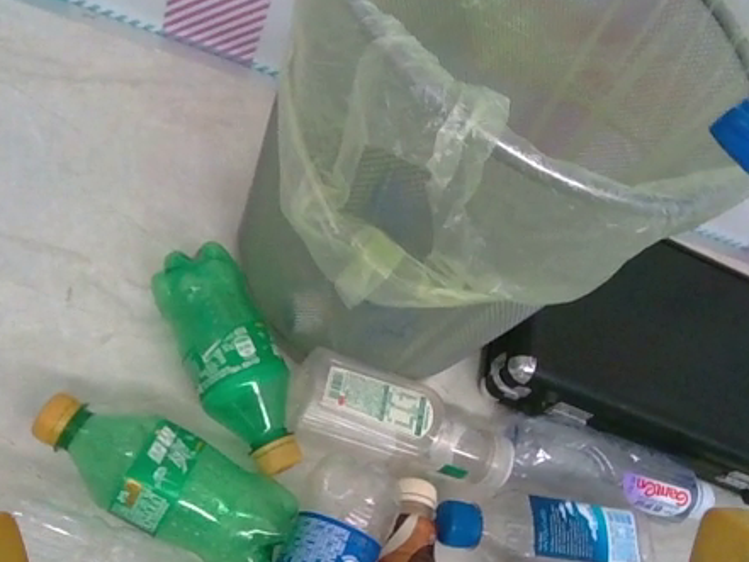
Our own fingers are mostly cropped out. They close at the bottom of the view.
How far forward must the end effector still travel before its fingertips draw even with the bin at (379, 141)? Still 21.4 cm.
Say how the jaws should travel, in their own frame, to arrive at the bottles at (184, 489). The gripper should go 9.4 cm to the left, 18.8 cm down and 21.9 cm forward.
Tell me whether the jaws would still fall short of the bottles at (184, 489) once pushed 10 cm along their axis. Yes.
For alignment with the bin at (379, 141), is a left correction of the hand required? No.
